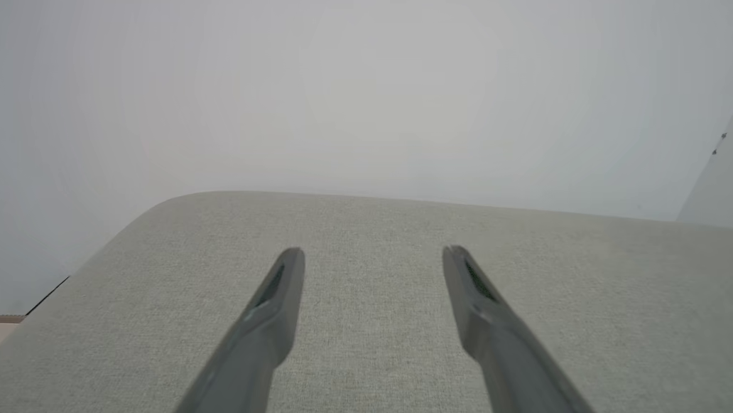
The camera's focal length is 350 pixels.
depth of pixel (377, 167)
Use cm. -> 60.9
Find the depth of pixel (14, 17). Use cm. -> 45.3
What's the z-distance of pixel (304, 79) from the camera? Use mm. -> 530
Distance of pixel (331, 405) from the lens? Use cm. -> 21.9
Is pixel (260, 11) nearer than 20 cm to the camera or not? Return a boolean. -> False
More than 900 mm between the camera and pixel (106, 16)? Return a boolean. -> False
